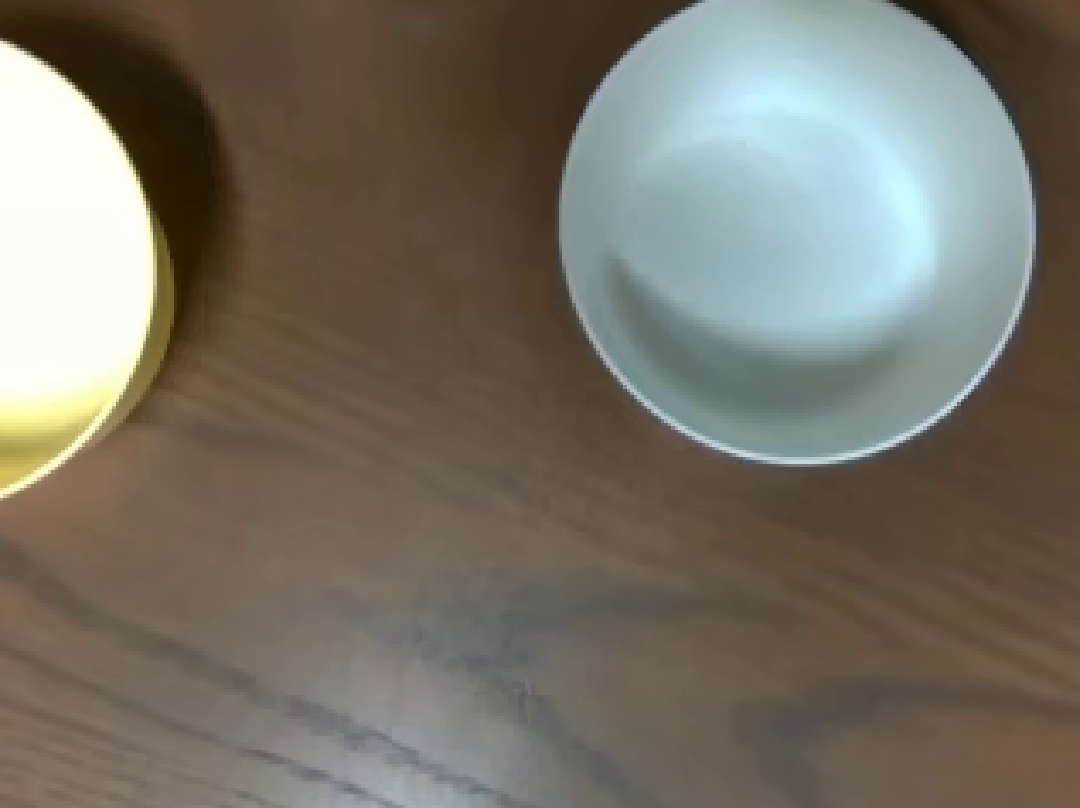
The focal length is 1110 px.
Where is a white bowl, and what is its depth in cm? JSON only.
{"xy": [798, 236], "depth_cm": 31.9}
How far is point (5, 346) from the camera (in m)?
0.31
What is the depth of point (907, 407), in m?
0.29
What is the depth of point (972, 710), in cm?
32.6
